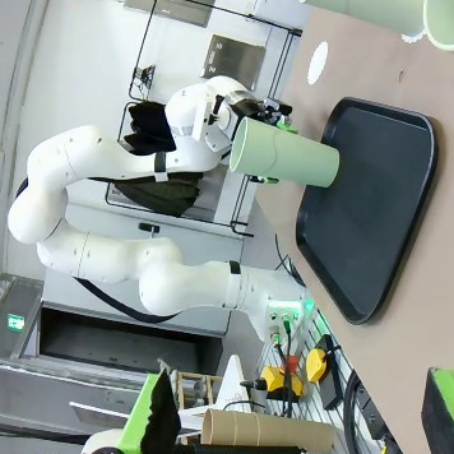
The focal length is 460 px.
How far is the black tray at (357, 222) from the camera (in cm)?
61.2
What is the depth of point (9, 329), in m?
3.72
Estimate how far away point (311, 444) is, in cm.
83.7
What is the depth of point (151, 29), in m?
3.74
